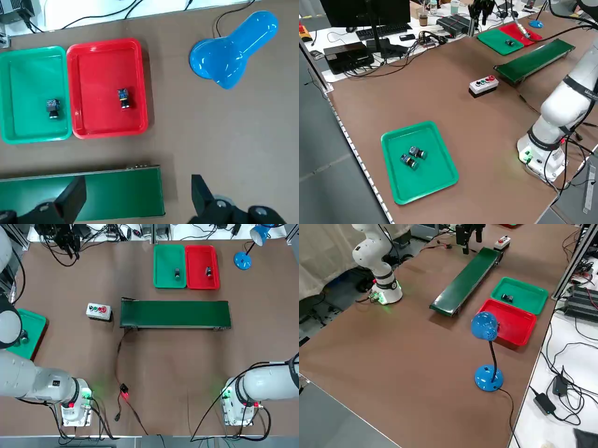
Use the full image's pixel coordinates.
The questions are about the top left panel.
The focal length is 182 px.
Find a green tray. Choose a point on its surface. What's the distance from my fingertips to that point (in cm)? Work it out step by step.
Where the fingertips would meet: pixel (140, 176), depth ~ 15.6 cm
Green tray: pixel (34, 93), depth ~ 66.6 cm
Forward = object depth - fingertip depth = 66.6 - 15.6 = 51.0 cm
Right of the fingertips ~ -42.1 cm
Down from the fingertips ~ -12.6 cm
Straight-line distance = sqrt(forward**2 + right**2 + down**2) = sqrt(51.0**2 + (-42.1)**2 + (-12.6)**2) = 67.3 cm
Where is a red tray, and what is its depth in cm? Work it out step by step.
Position in the image: (108, 89)
Edge pixels: (102, 41), (111, 136)
Span in the image = sqrt((111 - 102)**2 + (136 - 41)**2) = 95 px
Physical span ~ 33.1 cm
Depth = focal length * physical span / span in the image = 182 * 33.1 / 95 = 63.4 cm
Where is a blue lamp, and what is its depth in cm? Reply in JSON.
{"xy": [233, 49], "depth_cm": 31.9}
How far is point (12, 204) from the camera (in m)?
0.60
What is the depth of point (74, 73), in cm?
64.3
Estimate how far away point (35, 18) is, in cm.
67.3
